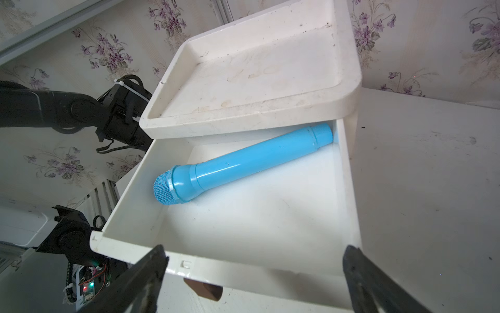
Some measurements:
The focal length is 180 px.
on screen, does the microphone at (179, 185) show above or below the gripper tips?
above
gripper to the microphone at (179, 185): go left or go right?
left
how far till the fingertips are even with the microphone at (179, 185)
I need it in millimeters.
117
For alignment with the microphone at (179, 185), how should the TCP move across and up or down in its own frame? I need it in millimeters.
left 91, then down 41
